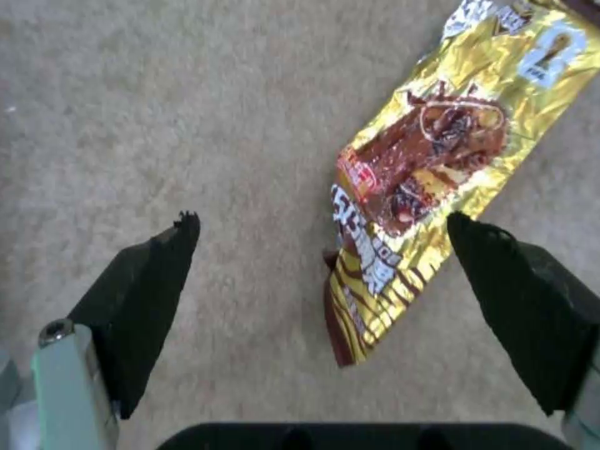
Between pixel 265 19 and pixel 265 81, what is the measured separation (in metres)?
0.031

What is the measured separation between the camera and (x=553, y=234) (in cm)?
18.0

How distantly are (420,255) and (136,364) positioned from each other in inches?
5.42

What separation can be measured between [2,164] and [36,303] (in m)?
0.067

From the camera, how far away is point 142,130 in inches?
7.30

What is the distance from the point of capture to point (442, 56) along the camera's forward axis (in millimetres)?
177

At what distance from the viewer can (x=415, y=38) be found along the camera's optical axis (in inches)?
7.51

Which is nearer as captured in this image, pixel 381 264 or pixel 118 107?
pixel 381 264

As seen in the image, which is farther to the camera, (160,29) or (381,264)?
(160,29)

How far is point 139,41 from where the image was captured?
19.1cm

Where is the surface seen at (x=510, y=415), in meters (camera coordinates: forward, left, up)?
(0.171, -0.118, -0.080)

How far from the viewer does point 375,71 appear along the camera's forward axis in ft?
0.620

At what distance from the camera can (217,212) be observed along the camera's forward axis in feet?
0.594

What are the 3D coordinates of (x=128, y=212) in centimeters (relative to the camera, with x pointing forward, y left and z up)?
(18.1, 10.3, 0.6)

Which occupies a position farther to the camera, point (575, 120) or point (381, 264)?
point (575, 120)

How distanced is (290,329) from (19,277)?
0.523ft

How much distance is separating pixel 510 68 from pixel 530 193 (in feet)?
0.187

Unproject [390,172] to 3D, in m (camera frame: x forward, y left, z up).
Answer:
(0.172, -0.051, 0.023)

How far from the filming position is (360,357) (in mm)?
152

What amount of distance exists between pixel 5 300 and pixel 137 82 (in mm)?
121

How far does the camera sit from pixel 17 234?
0.178 m
